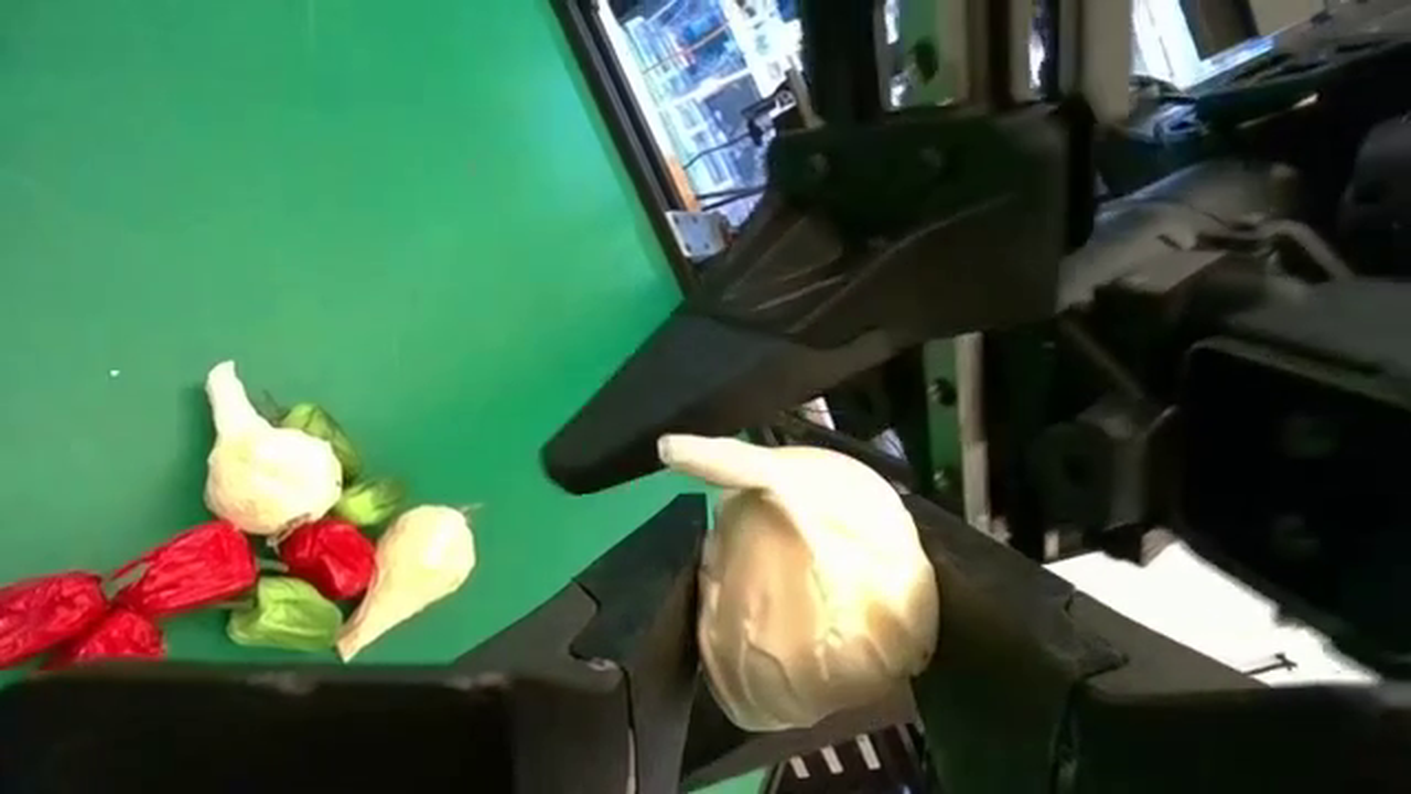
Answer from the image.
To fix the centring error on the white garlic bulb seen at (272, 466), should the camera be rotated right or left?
left
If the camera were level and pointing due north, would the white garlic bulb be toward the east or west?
west
